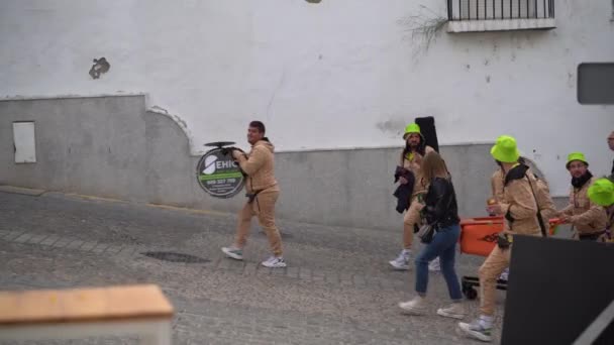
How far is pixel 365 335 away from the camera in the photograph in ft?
25.7

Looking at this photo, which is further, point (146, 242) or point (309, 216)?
point (309, 216)

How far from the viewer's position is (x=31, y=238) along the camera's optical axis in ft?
32.8

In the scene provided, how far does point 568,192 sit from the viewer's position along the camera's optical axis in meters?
13.4

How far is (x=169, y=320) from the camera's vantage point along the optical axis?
139 inches

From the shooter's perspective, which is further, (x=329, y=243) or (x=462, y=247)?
(x=329, y=243)

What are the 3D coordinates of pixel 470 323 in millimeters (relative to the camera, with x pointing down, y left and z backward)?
(1377, -1487, -8422)

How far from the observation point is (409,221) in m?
10.4

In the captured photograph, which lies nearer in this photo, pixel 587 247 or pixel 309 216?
pixel 587 247

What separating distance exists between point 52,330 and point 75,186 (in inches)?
375

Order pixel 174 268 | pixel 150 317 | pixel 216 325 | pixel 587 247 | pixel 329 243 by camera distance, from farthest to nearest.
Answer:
pixel 329 243 > pixel 174 268 > pixel 216 325 > pixel 587 247 > pixel 150 317

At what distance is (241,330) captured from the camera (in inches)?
298

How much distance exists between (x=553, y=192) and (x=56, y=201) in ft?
23.1

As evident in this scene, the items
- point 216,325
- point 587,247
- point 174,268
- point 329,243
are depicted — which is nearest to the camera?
point 587,247

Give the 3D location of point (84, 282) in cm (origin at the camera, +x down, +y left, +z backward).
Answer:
(103, 207, -860)

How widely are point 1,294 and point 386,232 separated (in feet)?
31.2

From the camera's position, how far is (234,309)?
27.2 feet

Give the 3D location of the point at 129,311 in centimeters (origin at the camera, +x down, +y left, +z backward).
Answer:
(53, 67, -351)

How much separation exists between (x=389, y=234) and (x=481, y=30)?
3168mm

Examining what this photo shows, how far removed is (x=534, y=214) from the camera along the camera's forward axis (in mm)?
7863

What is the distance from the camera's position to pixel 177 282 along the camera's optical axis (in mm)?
8992

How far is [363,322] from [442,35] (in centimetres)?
605

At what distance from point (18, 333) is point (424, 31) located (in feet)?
33.9
